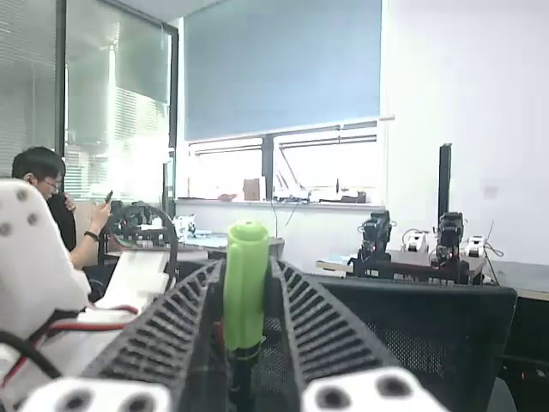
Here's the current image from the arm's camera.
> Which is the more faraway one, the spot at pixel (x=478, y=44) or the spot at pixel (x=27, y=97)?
the spot at pixel (x=27, y=97)
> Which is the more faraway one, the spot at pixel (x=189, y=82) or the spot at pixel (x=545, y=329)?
the spot at pixel (x=189, y=82)
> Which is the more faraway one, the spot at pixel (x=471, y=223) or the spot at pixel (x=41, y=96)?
the spot at pixel (x=41, y=96)
